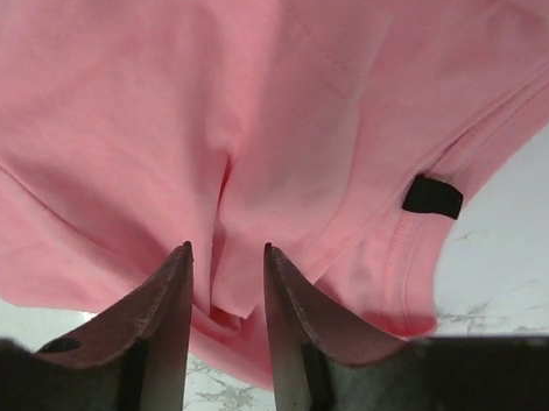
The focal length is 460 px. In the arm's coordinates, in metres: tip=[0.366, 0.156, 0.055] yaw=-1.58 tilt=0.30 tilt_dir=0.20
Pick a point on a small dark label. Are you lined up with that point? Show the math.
Small dark label: at (433, 197)
Going straight down, the gripper lands at: (233, 201)
Error right in the image ≈ 0.078 m
Error up in the image ≈ 0.001 m
Image right, in the arm's axes = (cos(yaw), sin(yaw)) = (cos(-1.58), sin(-1.58)) = (-0.009, -1.000)
Image up, in the arm's axes = (-sin(yaw), cos(yaw)) = (1.000, -0.009)
Move = error right · image right + error up · image up = 0.078 · (-0.009, -1.000) + 0.001 · (1.000, -0.009) = (0.000, -0.078) m
Goal = tip + move = (0.366, 0.156) + (0.000, -0.078) = (0.366, 0.078) m
Distance to move = √(0.000² + (-0.078)²) = 0.078 m
Lined up (within 0.02 m)? 0.078 ≥ 0.02, so no
